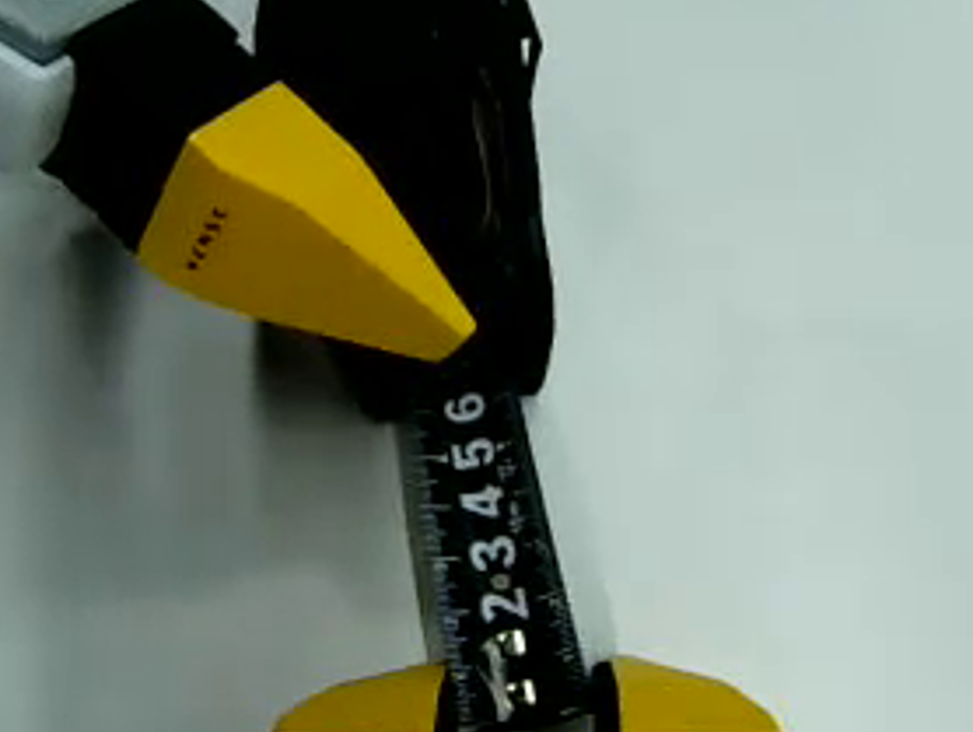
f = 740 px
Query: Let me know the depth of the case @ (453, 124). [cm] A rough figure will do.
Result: 13 cm
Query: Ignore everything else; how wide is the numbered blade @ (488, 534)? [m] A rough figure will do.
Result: 0.02 m
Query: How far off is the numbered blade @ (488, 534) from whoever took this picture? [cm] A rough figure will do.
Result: 12 cm
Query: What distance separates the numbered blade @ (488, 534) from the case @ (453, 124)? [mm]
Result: 73 mm
